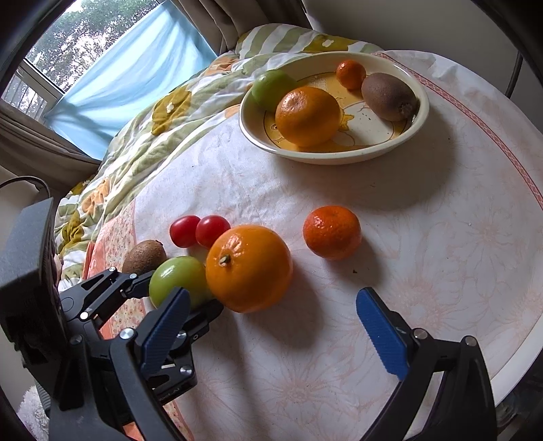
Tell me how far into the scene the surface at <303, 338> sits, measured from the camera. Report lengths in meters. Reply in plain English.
The surface at <303, 338> has a depth from the camera of 0.135 m.

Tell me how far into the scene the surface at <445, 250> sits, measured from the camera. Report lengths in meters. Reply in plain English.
The surface at <445, 250> has a depth from the camera of 0.114 m.

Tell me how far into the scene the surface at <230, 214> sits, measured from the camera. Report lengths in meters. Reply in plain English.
The surface at <230, 214> has a depth from the camera of 0.196 m.

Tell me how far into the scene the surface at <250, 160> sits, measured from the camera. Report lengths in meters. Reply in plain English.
The surface at <250, 160> has a depth from the camera of 0.211 m.

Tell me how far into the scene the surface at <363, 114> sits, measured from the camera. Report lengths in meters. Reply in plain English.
The surface at <363, 114> has a depth from the camera of 0.173 m.

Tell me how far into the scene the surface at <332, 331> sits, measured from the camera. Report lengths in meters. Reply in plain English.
The surface at <332, 331> has a depth from the camera of 0.129 m.

